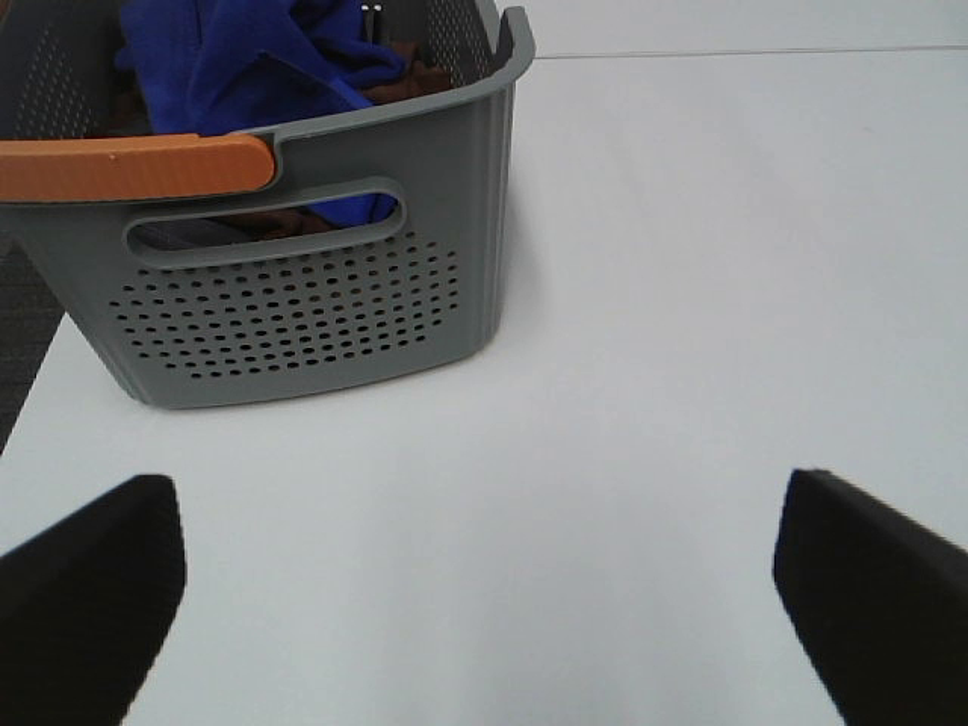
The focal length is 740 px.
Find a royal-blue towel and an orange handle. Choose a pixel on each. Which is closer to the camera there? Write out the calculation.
Royal-blue towel: at (259, 62), depth ≈ 45.8 cm
Orange handle: at (138, 165), depth ≈ 28.9 cm
Comparison: 28.9 < 45.8
Closer to the camera: orange handle
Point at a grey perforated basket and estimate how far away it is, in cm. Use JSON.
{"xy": [304, 303], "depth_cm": 37.5}
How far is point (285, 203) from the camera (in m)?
0.317
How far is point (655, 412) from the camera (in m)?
0.437
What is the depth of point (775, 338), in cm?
47.3
